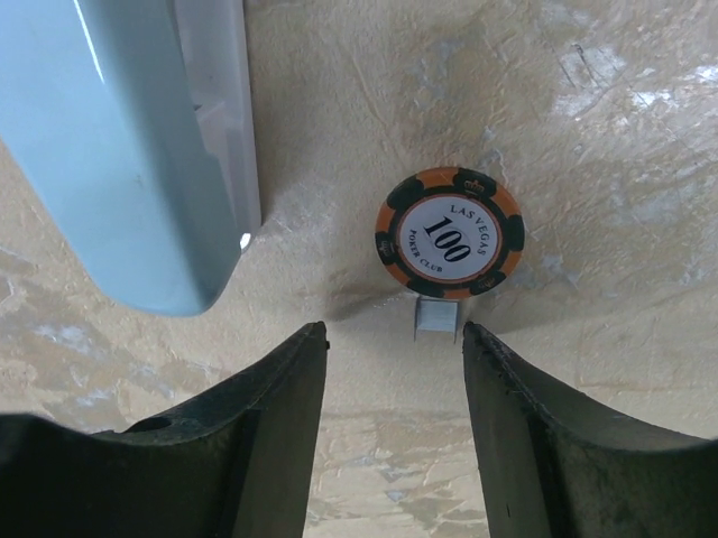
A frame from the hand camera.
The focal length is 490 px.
How much distance separates the camera from the staples at pixel (438, 318) (inches)? Return JSON.
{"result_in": 5.9}

How much distance separates the camera from pixel (258, 277) (inches)? Return JSON.
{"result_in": 6.0}

How much distance separates the camera from pixel (629, 157) (inches)? Return JSON.
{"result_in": 4.3}

How much distance separates the camera from pixel (210, 96) (inches)? Return JSON.
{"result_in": 4.5}

How much distance separates the camera from pixel (309, 416) (inches)? Return JSON.
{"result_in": 4.7}

How much distance separates the camera from pixel (140, 128) (inches)? Return JSON.
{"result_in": 3.1}

Give me the range from the camera to pixel (438, 298). Give it in inches. Return JSON.
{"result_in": 5.7}

